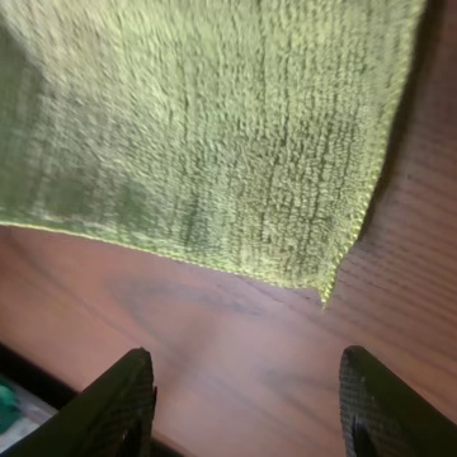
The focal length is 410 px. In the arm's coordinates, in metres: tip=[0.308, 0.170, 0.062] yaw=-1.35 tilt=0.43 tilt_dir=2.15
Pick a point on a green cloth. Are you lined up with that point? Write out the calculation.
Green cloth: pixel (164, 126)
Where the gripper would land: (314, 235)
Offset right in the picture ≈ -0.064 m
Offset up in the picture ≈ 0.027 m
Picture right, in the arm's axes = (cos(yaw), sin(yaw)) = (cos(-1.35), sin(-1.35)) = (0.219, -0.976)
Picture up, in the arm's axes = (-sin(yaw), cos(yaw)) = (0.976, 0.219)
Move = offset right × picture right + offset up × picture up = -0.064 × (0.219, -0.976) + 0.027 × (0.976, 0.219) = (0.012, 0.068) m
New position = tip + move = (0.308, 0.170) + (0.012, 0.068) = (0.320, 0.238) m
Distance to move = √(0.012² + 0.068²) = 0.069 m
Lined up (within 0.02 m)? 0.069 ≥ 0.02, so no
